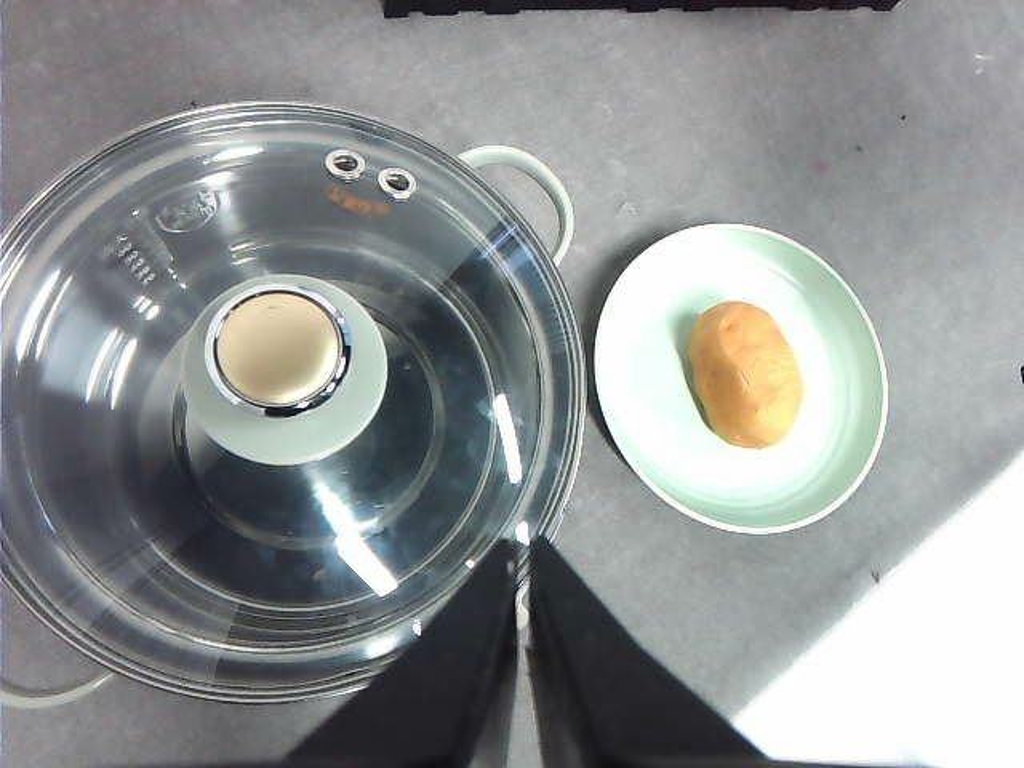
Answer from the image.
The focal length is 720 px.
Would the potato located at [748, 380] have to move rightward in the picture to reach its centre?
Answer:
no
Two boxes are each made to snugly fit one item, the potato located at [748, 380] or the green plate located at [784, 487]. Which box is made for the green plate located at [784, 487], the bigger box or the smaller box?
Answer:
the bigger box
When packing a bag, which of the potato located at [748, 380] or the green plate located at [784, 487] is the less bulky item to fit in?
Answer:
the potato
